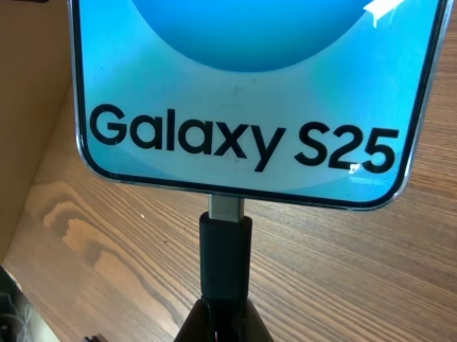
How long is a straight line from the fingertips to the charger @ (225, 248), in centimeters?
2.2 centimeters.
